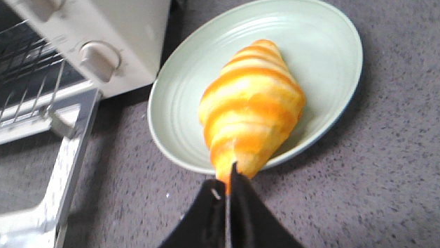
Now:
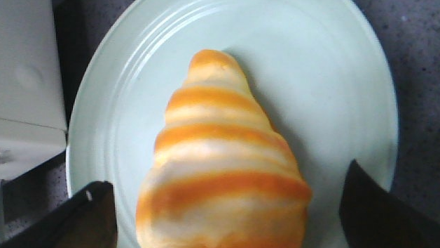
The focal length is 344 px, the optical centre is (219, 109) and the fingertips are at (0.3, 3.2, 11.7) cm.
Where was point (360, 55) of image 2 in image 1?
[350, 54]
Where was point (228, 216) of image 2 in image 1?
[260, 84]
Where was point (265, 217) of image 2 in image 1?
[278, 92]
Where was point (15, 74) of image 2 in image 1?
[145, 28]
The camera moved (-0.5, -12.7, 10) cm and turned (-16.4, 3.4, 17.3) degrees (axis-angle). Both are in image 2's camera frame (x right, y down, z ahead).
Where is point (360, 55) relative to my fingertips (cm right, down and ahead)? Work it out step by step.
Match in image 1: (350, 54)
Lens distortion: small
Corrected for the turn = (350, 54) rotated by (16.4, -3.4, -17.3) degrees = (300, -90)
Disparity in y = -90 − 55 = -145 px
Pixels from centre = -90 − 109 = -199 px
Depth = (focal length × move down − pixels from centre × move ahead) ÷ disparity = (344 × (-12.7) − (-199) × 10) ÷ (-145) = (-4368.8 − (-1990)) ÷ (-145) = -2378.8 ÷ (-145) = 16.4 cm
Right of the camera = (x − centre x) × depth ÷ focal length = (360 − 219) × 16.4 ÷ 344 = 6.7 cm
Down from the camera = (y − centre y) × depth ÷ focal length = (55 − 109) × 16.4 ÷ 344 = -2.6 cm
Offset = (right, down, depth) − fingertips = (6.7, -2.6, 16.4) − (0.3, 3.2, 11.7) = (6.4, -5.8, 4.7) cm
Between the fingers? no
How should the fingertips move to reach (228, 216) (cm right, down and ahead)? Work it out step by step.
Match in image 1: (260, 84)
Lens distortion: small
Corrected for the turn = (260, 84) rotated by (16.4, -3.4, -17.3) degrees = (216, -27)
Disparity in y = -27 − 216 = -243 px
Pixels from centre = -27 − 109 = -136 px
Depth = (focal length × move down − pixels from centre × move ahead) ÷ disparity = (344 × (-12.7) − (-136) × 10) ÷ (-243) = (-4368.8 − (-1360)) ÷ (-243) = -3008.8 ÷ (-243) = 12.4 cm
Right of the camera = (x − centre x) × depth ÷ focal length = (228 − 219) × 12.4 ÷ 344 = 0.3 cm
Down from the camera = (y − centre y) × depth ÷ focal length = (216 − 109) × 12.4 ÷ 344 = 3.9 cm
Offset = (right, down, depth) − fingertips = (0.3, 3.9, 12.4) − (0.3, 3.2, 11.7) = (0.0, 0.7, 0.7) cm
Between the fingers? yes
